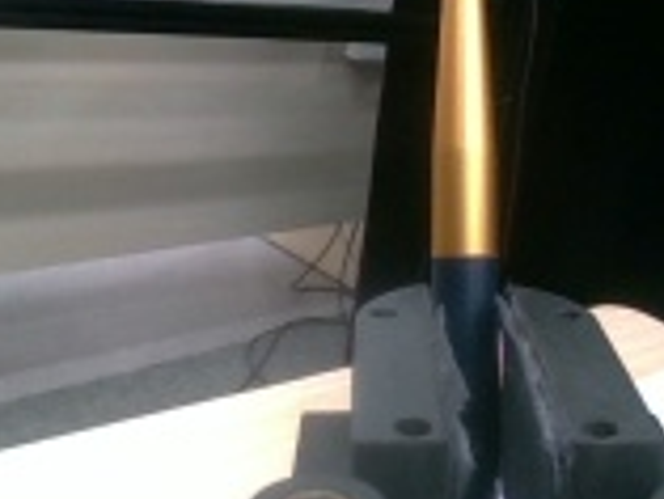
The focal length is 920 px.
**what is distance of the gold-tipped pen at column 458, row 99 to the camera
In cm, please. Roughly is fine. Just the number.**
11

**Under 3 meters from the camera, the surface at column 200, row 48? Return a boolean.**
true

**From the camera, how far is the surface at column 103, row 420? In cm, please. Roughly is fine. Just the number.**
159

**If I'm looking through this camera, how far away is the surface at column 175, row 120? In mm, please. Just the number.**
1607

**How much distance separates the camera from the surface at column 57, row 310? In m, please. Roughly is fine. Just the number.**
1.75

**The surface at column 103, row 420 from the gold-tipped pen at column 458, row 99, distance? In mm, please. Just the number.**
1571

